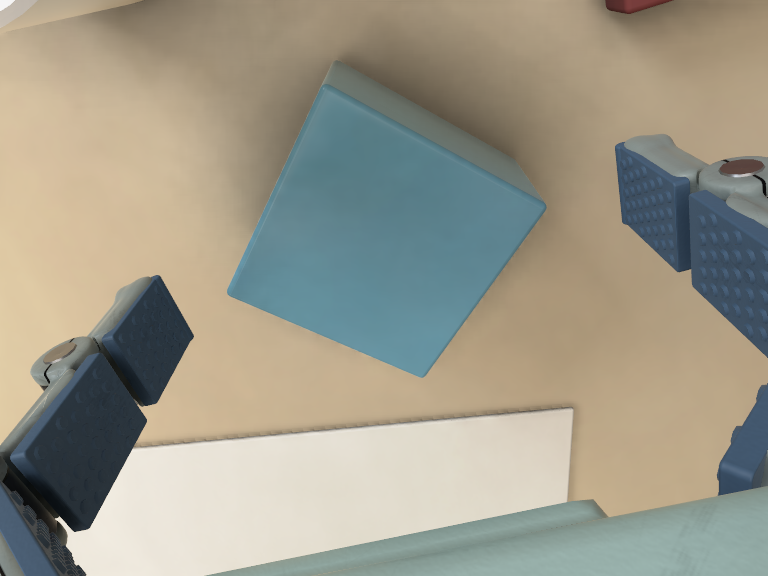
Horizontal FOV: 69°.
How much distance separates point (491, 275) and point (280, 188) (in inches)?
2.97

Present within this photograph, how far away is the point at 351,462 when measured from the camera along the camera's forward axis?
0.987 feet

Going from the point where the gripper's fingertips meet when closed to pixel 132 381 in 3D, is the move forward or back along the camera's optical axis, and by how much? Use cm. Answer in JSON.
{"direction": "back", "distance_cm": 1.8}

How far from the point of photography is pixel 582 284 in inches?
9.87

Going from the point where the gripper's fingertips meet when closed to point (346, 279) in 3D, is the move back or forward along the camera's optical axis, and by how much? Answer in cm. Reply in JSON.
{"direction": "forward", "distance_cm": 2.2}

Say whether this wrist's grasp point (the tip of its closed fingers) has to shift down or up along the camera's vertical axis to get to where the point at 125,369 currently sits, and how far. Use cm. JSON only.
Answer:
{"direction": "down", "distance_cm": 3.4}

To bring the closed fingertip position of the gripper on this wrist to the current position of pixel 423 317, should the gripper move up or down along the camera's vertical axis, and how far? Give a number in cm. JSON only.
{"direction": "down", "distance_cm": 2.2}

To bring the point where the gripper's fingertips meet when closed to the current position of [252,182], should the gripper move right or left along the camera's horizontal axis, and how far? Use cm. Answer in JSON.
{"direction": "left", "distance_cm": 5.3}

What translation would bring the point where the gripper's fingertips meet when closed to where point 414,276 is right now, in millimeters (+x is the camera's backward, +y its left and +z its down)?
(-21, -10, 8)

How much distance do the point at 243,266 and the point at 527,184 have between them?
0.10 m

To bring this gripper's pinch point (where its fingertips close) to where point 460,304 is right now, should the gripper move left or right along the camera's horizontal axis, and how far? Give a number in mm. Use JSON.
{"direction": "right", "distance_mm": 26}

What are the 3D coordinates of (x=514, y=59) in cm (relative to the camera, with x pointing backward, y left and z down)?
(-20.4, -4.7, -8.3)

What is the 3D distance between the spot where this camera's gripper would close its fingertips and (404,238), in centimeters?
1.6

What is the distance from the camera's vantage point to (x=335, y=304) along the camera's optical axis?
196 millimetres

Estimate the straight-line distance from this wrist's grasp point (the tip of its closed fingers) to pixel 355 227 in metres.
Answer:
0.02

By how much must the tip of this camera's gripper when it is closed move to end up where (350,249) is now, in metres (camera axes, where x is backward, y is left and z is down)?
(-0.016, 0.012, -0.001)

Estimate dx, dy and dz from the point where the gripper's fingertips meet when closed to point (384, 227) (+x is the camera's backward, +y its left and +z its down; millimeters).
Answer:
(-12, 0, -8)

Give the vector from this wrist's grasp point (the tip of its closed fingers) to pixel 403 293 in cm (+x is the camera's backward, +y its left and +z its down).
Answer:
(-2.4, -0.6, 1.4)

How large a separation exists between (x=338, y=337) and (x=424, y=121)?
0.08 m

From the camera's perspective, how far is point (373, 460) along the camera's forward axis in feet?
0.98
